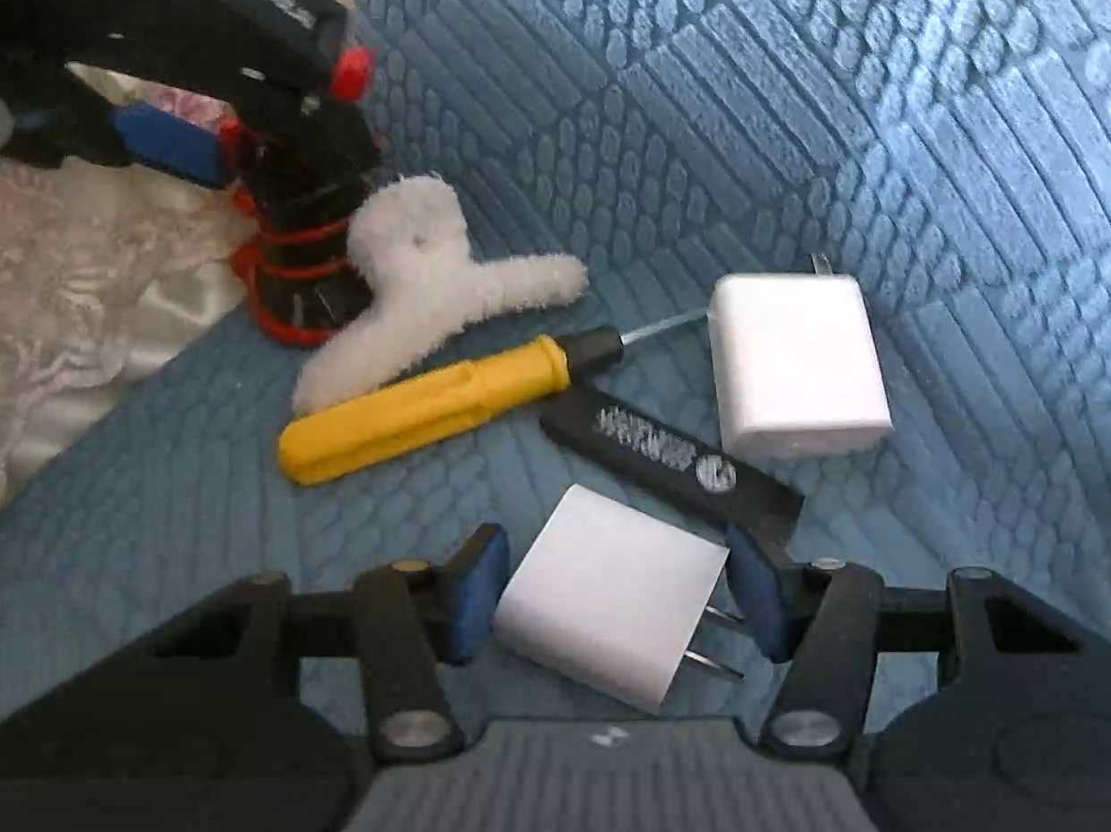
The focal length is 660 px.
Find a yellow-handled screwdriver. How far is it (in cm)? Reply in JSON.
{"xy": [395, 420], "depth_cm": 18.9}
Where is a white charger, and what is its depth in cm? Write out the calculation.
Position in the image: (793, 351)
Endpoints: (788, 274), (809, 456)
Apparent span = √((809 - 788)² + (456 - 274)²) = 183 px
Actual span ≈ 5.8 cm
Depth = focal length × actual span / apparent span = 660 × 5.8 / 183 = 20.9 cm
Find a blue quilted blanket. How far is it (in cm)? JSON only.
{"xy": [1018, 72], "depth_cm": 14.4}
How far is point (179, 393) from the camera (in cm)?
20.7
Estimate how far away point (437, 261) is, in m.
0.21
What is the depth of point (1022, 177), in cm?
16.1
